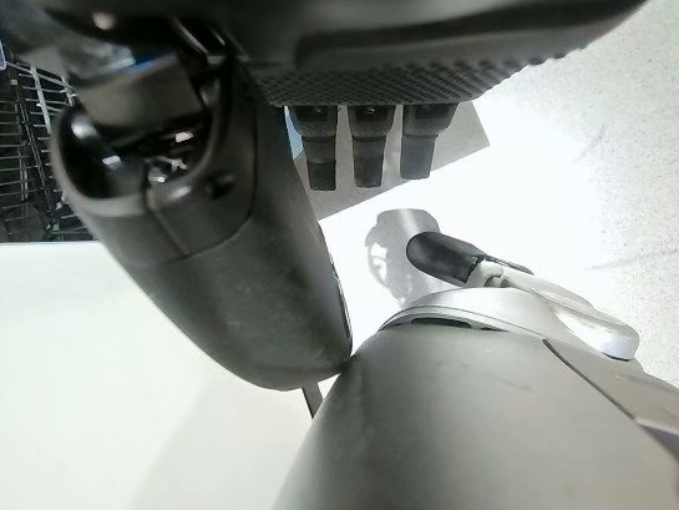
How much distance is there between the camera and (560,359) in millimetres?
79

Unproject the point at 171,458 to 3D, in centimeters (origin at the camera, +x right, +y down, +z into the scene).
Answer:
(-16.5, 19.9, 36.9)

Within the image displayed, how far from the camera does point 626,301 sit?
0.561 metres

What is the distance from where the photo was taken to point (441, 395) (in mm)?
68

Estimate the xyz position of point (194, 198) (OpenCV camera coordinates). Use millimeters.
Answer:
(-20, -8, 51)

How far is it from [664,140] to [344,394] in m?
0.694

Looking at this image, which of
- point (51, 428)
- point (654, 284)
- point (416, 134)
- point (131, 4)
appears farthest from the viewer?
point (654, 284)

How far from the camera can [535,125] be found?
1.947 feet

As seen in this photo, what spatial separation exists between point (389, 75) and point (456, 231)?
1.920 ft

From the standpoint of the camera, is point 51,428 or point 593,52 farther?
point 593,52

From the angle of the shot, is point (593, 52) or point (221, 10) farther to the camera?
point (593, 52)

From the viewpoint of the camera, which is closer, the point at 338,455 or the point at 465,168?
the point at 338,455

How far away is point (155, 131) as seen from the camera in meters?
0.052

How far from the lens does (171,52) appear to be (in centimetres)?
4.6

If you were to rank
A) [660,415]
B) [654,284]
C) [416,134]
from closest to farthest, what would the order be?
[660,415], [416,134], [654,284]

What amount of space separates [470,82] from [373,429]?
0.066 meters

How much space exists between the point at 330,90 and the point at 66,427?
353 mm

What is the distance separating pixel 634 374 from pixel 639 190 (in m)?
0.621

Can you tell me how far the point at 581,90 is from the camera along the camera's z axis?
580 mm

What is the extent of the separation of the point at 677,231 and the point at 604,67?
10.45 inches

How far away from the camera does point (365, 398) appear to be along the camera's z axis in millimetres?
76

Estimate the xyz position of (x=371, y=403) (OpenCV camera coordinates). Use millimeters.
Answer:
(6, 29, 74)

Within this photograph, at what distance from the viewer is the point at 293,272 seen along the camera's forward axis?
0.233ft
